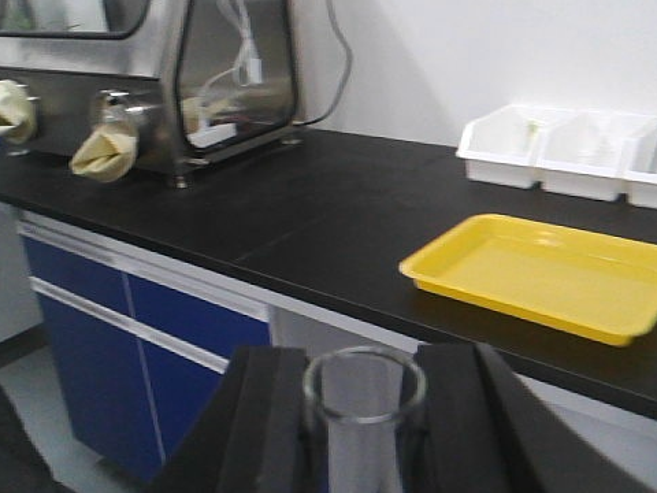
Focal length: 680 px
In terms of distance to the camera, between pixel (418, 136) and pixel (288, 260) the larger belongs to pixel (418, 136).
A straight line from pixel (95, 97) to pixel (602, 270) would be 1.06 meters long.
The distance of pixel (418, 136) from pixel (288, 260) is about 0.71 meters.
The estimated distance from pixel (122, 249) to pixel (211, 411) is 1.21 meters.
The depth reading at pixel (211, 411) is 0.10 meters.
